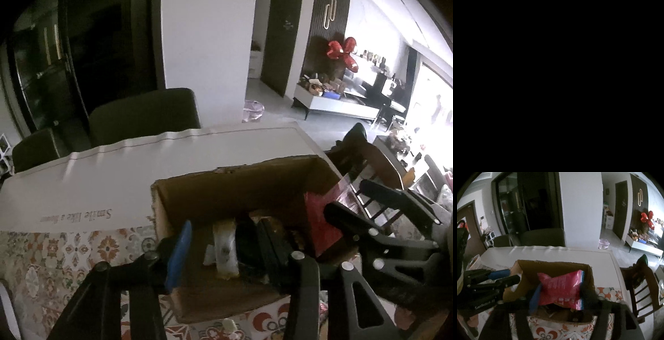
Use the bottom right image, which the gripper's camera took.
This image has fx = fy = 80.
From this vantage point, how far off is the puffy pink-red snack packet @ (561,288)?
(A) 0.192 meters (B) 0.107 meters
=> (B) 0.107 meters
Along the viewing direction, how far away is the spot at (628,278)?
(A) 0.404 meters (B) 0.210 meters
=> (A) 0.404 meters
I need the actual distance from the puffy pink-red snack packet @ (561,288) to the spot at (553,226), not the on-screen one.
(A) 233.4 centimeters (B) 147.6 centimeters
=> (B) 147.6 centimeters
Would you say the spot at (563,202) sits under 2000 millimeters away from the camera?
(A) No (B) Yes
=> (B) Yes
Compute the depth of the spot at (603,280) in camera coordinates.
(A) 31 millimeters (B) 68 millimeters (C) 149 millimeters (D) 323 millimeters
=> (D) 323 millimeters
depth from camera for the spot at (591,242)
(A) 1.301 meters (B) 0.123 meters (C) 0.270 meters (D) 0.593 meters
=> (A) 1.301 meters
